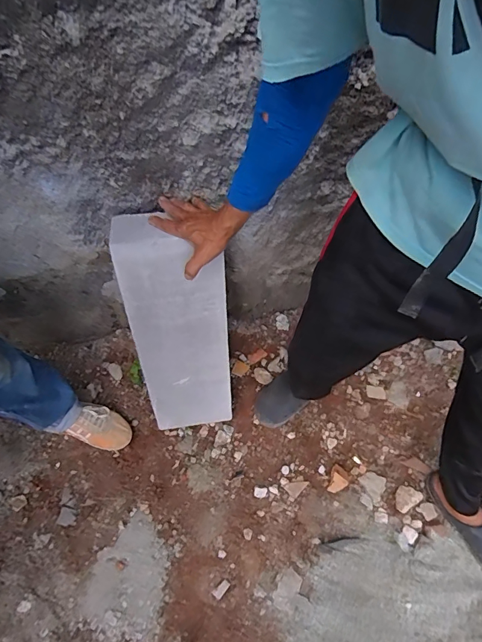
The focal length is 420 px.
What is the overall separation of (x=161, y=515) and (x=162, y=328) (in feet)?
1.724

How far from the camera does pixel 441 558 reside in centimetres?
101.1

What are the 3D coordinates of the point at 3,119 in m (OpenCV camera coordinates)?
(-0.350, -0.297, 0.612)

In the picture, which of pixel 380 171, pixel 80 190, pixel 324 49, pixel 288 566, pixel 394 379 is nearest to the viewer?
pixel 324 49

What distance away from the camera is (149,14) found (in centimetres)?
52.5

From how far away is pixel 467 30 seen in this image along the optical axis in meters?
0.264

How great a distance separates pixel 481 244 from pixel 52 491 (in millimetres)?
1121

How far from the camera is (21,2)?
486 mm

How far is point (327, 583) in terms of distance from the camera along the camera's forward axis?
1000 millimetres

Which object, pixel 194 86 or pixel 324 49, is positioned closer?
pixel 324 49

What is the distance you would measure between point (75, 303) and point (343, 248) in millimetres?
754

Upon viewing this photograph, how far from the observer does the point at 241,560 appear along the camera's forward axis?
40.35 inches

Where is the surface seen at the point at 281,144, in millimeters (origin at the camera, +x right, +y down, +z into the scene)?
(50, -220, 516)

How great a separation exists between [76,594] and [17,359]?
2.002ft

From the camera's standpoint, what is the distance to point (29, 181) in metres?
0.712

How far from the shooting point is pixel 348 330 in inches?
24.89

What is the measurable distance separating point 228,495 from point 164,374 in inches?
15.17

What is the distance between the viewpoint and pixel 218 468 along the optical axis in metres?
1.110

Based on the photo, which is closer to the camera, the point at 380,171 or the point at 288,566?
the point at 380,171

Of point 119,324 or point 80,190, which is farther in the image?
point 119,324

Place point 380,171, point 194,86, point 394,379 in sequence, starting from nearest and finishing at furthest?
point 380,171, point 194,86, point 394,379

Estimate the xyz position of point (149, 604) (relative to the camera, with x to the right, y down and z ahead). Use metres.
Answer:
(-0.217, 0.675, 0.989)

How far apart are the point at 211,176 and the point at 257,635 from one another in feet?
3.382
